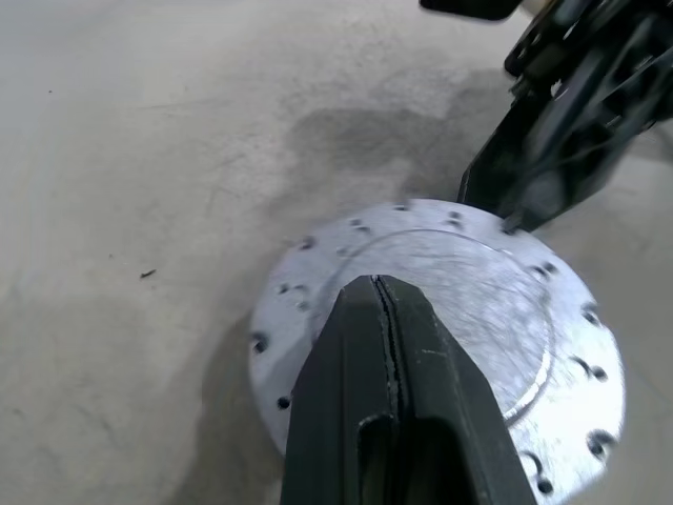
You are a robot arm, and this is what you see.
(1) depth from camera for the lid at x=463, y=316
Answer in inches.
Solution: 4.1 in
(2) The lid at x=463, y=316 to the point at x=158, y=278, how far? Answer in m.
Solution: 0.103 m
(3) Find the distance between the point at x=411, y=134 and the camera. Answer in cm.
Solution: 20.0 cm
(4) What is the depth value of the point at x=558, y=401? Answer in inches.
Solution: 3.6 in
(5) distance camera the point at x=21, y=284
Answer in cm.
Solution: 14.1 cm
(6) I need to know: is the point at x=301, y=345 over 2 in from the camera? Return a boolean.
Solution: true
